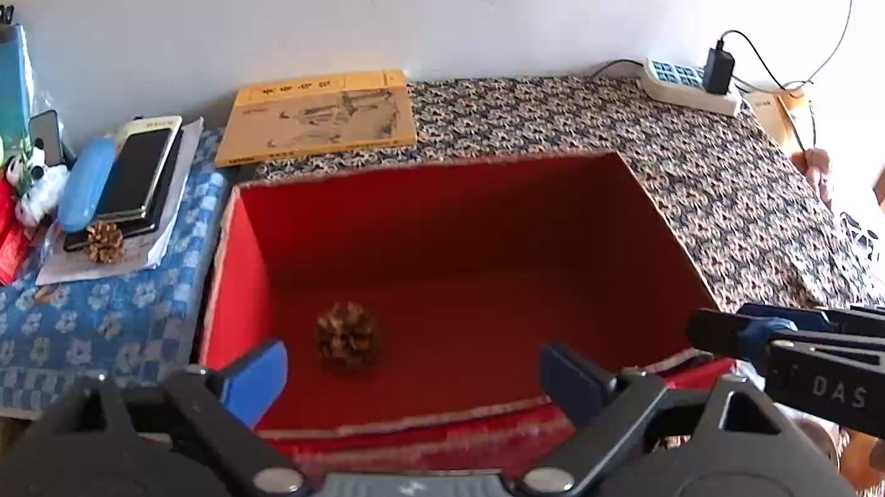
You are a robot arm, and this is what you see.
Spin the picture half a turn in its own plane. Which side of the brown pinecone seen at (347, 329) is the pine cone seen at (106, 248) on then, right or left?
right

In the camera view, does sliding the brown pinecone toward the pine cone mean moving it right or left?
left

